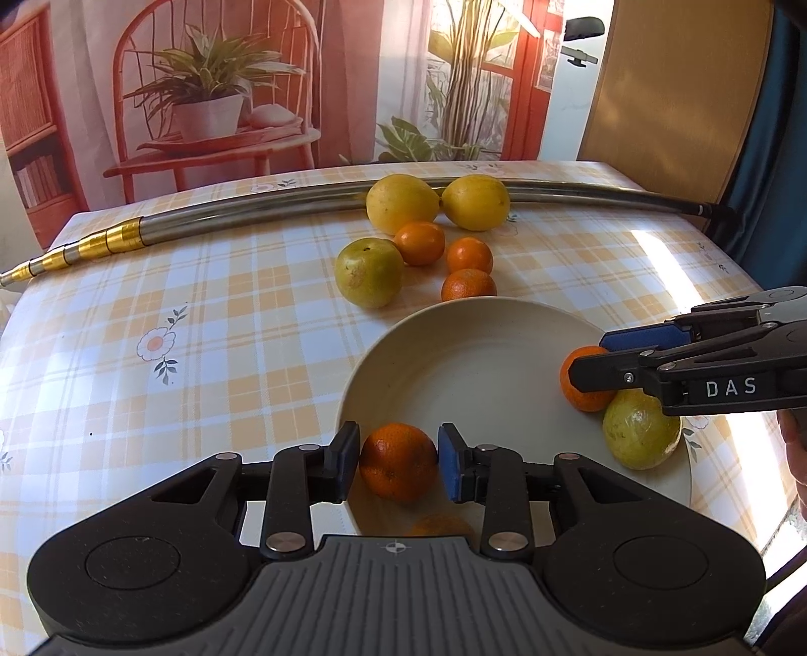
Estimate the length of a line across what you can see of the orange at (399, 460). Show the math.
True span ≈ 3.0 cm
Edge pixels: (389, 500), (409, 425)
Span in pixels = √((409 - 389)² + (500 - 425)²) = 78 px
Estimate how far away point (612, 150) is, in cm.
58.4
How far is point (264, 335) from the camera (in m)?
0.236
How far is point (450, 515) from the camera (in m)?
0.145
